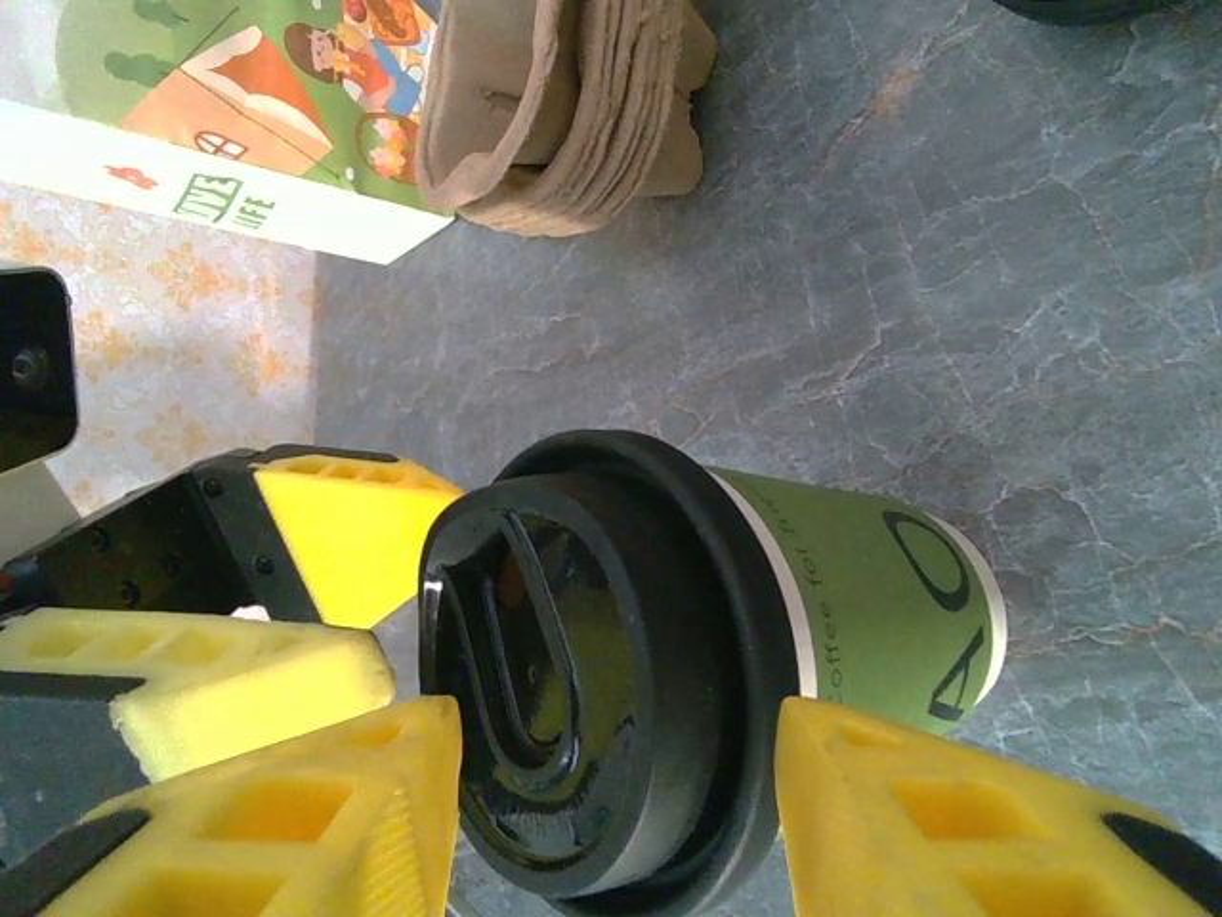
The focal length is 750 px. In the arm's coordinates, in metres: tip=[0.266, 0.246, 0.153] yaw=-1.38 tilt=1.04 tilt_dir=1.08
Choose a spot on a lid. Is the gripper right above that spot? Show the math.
Lid: at (573, 669)
Going straight down, the gripper lands at: (764, 704)
Offset right in the picture ≈ -0.027 m
Offset up in the picture ≈ 0.002 m
Picture right, in the arm's axes = (cos(yaw), sin(yaw)) = (cos(-1.38), sin(-1.38)) = (0.190, -0.982)
Picture up, in the arm's axes = (-sin(yaw), cos(yaw)) = (0.982, 0.190)
Move = offset right × picture right + offset up × picture up = -0.027 × (0.190, -0.982) + 0.002 × (0.982, 0.190) = (-0.003, 0.027) m
Target = tip + move = (0.266, 0.246) + (-0.003, 0.027) = (0.263, 0.273) m
Distance to move = √((-0.003)² + 0.027²) = 0.027 m
Lined up (within 0.02 m)? 0.027 ≥ 0.02, so no
